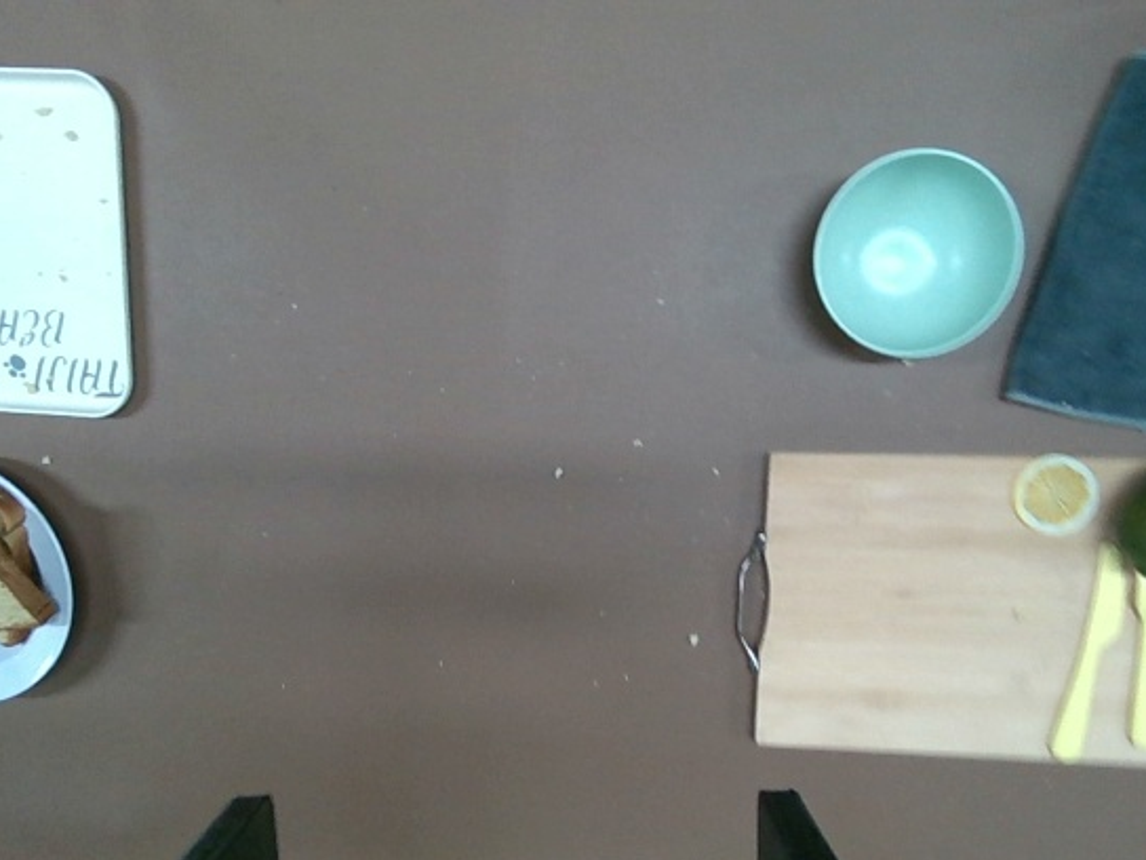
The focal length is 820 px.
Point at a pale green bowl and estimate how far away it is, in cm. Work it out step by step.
Location: (917, 251)
Edges: (918, 148), (918, 357)
Span in pixels = 357 - 148 = 209 px
True span ≈ 13.9 cm
Distance from the camera = focal length · true span / span in pixels = 820 · 13.9 / 209 = 54.5 cm
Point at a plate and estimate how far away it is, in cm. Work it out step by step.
Location: (9, 194)
Edges: (13, 68), (13, 412)
Span in pixels = 412 - 68 = 344 px
True span ≈ 27.1 cm
Distance from the camera = focal length · true span / span in pixels = 820 · 27.1 / 344 = 64.6 cm
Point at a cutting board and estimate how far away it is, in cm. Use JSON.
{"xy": [921, 616], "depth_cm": 62.5}
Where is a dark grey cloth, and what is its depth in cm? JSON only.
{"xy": [1132, 283], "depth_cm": 57.3}
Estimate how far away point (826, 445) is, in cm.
62.1
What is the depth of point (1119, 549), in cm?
59.8
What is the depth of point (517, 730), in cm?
69.3
